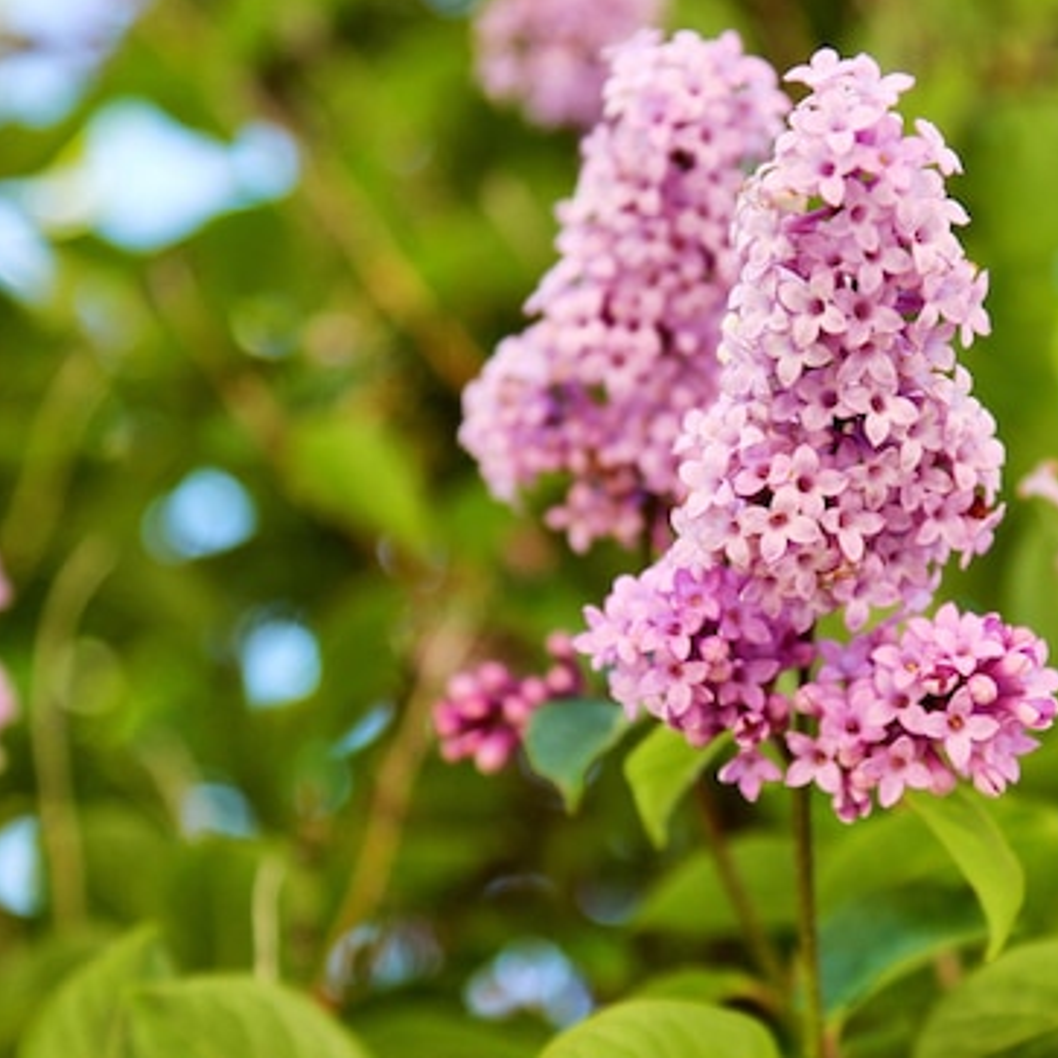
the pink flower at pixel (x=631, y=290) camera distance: 0.601 metres
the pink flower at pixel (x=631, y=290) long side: 0.090 metres
